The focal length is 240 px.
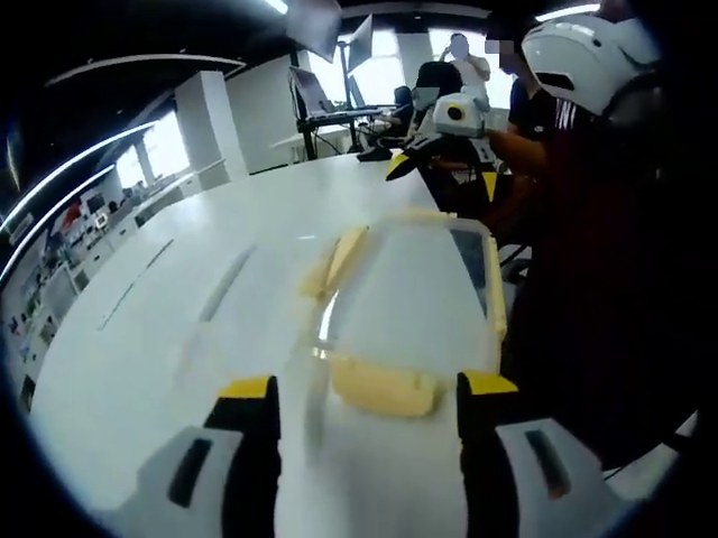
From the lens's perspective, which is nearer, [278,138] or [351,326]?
[351,326]

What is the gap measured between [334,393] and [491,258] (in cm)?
17.3

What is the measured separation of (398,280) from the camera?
208 mm

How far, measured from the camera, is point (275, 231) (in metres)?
0.329

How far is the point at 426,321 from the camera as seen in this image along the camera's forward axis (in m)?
0.168

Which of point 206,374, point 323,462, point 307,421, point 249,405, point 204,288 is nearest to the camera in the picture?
point 249,405

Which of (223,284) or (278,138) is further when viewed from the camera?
(278,138)

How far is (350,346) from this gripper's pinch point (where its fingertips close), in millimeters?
37

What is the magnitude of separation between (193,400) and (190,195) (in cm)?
309.6

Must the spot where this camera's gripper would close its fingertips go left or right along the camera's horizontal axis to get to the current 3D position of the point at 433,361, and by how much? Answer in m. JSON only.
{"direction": "right", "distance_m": 0.047}

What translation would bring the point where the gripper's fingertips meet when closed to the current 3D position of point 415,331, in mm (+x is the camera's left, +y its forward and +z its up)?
(-39, 38, 5)

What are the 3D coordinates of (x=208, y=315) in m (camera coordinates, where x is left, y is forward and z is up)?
(0.164, 0.205, -0.051)

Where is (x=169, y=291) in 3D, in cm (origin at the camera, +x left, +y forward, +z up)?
(27.9, 25.3, -3.5)

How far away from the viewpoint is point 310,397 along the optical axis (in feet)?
0.434

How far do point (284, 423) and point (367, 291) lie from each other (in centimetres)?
12.5

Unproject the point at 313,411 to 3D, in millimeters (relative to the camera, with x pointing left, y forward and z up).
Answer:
(32, 124, -89)

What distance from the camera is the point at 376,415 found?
0.118 m

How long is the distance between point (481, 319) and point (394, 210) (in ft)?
0.685

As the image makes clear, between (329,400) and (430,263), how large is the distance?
15.0cm

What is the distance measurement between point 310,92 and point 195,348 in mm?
949

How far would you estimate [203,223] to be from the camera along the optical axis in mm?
450

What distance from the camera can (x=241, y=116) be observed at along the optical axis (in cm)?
370.2

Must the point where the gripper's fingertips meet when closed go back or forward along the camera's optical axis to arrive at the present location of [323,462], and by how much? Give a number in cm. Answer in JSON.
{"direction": "back", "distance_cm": 2.8}

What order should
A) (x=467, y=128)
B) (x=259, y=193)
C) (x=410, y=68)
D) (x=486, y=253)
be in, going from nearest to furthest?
(x=486, y=253), (x=467, y=128), (x=259, y=193), (x=410, y=68)

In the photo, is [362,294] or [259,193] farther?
[259,193]

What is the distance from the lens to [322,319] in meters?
0.185

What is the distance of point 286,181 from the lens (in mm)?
566
